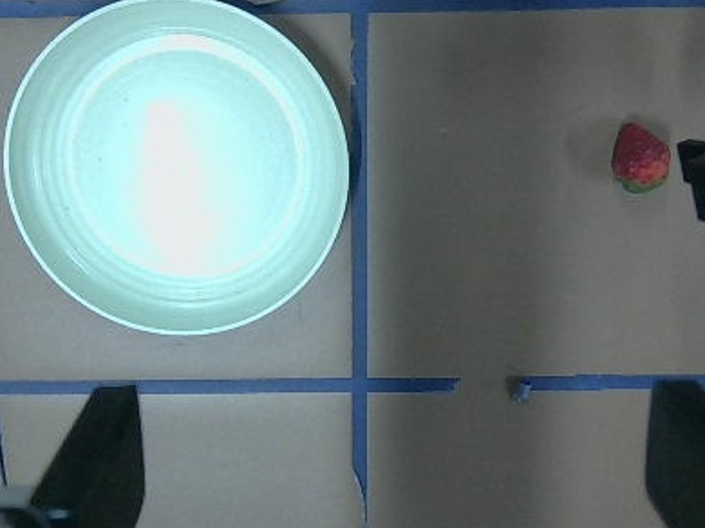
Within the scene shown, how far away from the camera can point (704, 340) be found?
1.761ft

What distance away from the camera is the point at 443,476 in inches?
22.15

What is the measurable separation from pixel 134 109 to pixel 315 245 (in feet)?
0.43

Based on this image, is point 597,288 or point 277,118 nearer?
point 277,118

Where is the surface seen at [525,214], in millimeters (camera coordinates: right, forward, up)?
(103, 508, 30)

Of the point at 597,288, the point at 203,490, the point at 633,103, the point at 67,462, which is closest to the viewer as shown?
the point at 67,462

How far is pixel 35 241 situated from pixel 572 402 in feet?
1.13

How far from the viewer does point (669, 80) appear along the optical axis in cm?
48.5

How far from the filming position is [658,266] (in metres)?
0.52

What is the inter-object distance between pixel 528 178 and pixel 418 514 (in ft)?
0.77

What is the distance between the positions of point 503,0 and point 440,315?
0.19 meters

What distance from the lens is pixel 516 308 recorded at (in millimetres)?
527

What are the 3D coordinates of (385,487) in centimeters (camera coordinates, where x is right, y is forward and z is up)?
(2.2, 56.4, -14.5)

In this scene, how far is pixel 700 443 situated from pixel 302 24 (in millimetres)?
389

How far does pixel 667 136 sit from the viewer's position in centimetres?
49.6

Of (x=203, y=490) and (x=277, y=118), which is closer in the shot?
(x=277, y=118)

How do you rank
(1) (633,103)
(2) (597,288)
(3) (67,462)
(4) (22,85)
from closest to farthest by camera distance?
(3) (67,462)
(4) (22,85)
(1) (633,103)
(2) (597,288)

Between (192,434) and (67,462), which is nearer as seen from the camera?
(67,462)

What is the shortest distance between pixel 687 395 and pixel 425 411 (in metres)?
0.42

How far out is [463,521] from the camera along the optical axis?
573 mm

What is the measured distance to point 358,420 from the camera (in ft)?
1.80

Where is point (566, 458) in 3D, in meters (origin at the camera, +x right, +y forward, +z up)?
(0.138, 0.561, -0.125)

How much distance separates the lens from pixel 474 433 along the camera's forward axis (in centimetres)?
55.3
